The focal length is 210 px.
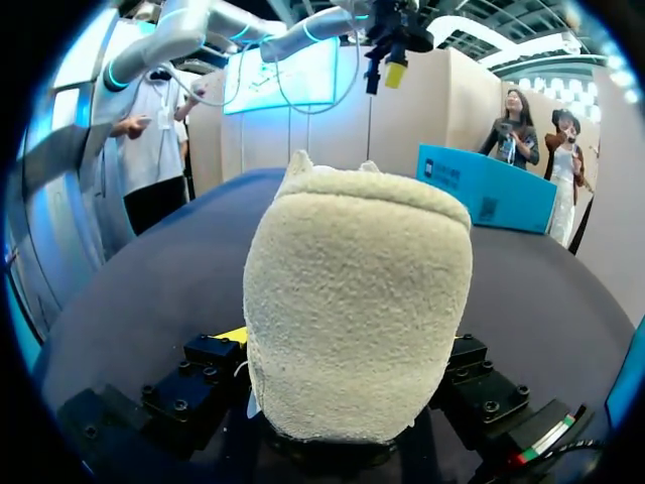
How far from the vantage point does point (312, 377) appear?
5.1 centimetres

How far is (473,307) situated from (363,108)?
1.875m

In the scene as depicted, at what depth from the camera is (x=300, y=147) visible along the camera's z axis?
5.658 ft

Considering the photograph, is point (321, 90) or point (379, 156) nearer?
point (321, 90)

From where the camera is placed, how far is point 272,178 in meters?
0.639

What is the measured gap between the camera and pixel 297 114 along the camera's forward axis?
1.551m

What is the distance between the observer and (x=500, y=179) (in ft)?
1.021

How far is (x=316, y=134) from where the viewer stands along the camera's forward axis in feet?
5.459

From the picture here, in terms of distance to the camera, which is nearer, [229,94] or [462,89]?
[462,89]

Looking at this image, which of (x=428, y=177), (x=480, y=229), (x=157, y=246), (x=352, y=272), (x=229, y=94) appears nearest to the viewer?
(x=352, y=272)

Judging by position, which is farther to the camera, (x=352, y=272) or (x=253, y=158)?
(x=253, y=158)

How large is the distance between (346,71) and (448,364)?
2.049 m

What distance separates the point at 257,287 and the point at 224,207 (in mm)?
409

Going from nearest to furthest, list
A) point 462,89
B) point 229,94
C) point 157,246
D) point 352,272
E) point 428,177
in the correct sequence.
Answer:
1. point 352,272
2. point 157,246
3. point 428,177
4. point 462,89
5. point 229,94

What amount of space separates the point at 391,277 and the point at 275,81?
1.943 m

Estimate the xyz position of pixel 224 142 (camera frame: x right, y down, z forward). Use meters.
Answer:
(-1.078, -1.013, 1.652)

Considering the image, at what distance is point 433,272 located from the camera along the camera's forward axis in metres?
0.050

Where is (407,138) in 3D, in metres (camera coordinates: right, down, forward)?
(0.594, -0.916, 1.538)

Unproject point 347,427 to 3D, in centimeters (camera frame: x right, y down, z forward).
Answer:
(0.3, 5.5, 4.8)

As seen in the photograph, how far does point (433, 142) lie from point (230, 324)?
1797mm

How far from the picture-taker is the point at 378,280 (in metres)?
0.050

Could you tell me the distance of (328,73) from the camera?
1237mm

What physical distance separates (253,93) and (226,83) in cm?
34.5
